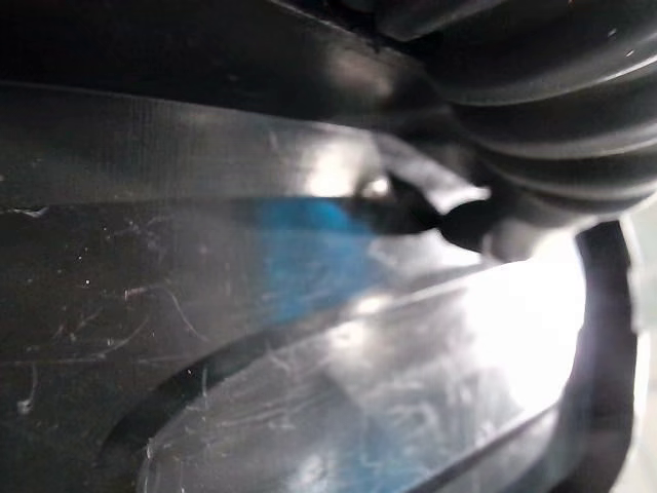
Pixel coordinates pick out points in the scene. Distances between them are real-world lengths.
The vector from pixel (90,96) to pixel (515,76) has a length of 9.0 centimeters.
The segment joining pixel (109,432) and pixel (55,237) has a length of 4.4 centimeters.
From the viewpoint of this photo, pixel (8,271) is 6.2 centimeters away.
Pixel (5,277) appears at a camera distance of 6.2 centimeters.
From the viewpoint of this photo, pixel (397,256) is 10.9 centimeters away.
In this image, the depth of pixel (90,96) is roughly 7.3 centimeters.
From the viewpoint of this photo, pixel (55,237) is 6.6 centimeters away.
